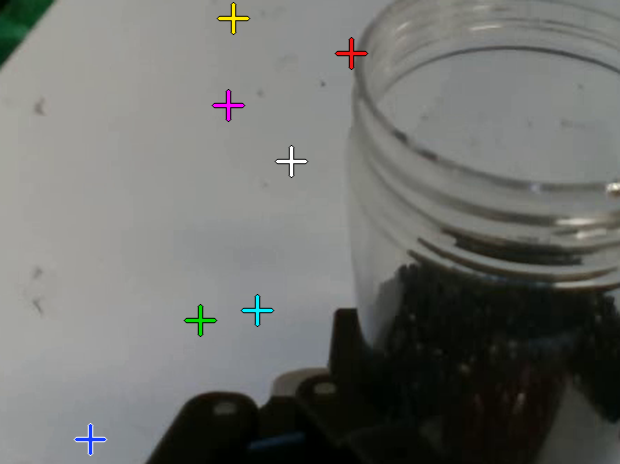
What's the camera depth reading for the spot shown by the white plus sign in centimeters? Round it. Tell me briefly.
The depth is 44 centimetres.
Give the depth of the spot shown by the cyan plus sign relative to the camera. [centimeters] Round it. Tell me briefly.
That's 36 centimetres.
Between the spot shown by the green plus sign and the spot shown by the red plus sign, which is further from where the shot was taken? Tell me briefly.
The spot shown by the red plus sign sits farther back.
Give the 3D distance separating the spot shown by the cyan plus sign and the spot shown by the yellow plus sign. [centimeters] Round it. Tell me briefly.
roughly 26 centimetres
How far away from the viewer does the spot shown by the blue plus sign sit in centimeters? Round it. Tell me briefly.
About 32 centimetres from the camera.
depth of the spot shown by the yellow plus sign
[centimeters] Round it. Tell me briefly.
The camera is 55 centimetres from the spot shown by the yellow plus sign.
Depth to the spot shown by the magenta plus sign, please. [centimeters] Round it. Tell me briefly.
That's 48 centimetres.
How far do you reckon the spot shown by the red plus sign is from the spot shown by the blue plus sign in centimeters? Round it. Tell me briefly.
My estimate is 29 centimetres.
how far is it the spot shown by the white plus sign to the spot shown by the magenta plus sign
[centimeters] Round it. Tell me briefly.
It comes to 7 centimetres.
